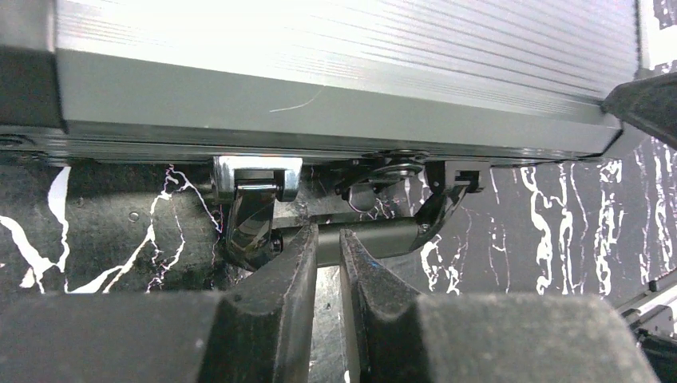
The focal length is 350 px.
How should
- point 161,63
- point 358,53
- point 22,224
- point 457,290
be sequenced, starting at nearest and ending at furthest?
point 161,63, point 358,53, point 22,224, point 457,290

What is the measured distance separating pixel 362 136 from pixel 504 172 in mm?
224

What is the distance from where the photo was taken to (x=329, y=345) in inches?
8.16

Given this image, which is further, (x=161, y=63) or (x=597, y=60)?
(x=597, y=60)

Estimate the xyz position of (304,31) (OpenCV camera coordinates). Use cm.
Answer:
(-0.7, -4.4, 9.2)

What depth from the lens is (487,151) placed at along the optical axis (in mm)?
154

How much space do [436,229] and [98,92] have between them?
0.617 ft

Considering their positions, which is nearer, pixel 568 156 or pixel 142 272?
pixel 142 272

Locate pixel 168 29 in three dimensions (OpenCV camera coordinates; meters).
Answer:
(-0.036, -0.036, 0.075)

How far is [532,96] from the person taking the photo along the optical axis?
14.3cm

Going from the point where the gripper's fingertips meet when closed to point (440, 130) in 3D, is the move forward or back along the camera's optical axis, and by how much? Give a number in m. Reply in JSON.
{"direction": "back", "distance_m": 0.026}

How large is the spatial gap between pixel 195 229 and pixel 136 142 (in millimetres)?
83

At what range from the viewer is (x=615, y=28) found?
17.9 centimetres

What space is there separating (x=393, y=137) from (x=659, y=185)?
20.16 inches

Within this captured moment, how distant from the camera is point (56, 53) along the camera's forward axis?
0.065 metres

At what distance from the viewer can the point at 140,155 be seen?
126 mm

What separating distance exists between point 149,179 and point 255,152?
0.233 ft

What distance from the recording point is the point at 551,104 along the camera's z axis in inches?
5.85

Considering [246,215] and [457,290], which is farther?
[457,290]

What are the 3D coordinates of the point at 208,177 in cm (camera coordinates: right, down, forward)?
(-6.3, -0.9, 17.7)

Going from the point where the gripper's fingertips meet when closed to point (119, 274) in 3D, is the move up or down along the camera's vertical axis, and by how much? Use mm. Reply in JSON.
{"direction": "down", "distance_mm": 19}

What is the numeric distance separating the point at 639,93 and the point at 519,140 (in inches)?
2.38

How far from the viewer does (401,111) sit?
111 millimetres

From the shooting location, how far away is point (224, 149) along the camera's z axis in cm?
11.6

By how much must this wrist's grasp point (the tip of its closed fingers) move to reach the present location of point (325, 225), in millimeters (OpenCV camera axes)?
(-1, -1, 40)

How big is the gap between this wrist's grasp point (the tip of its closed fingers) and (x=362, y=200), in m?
0.041

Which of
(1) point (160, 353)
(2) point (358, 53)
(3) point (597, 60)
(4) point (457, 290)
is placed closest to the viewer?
(1) point (160, 353)
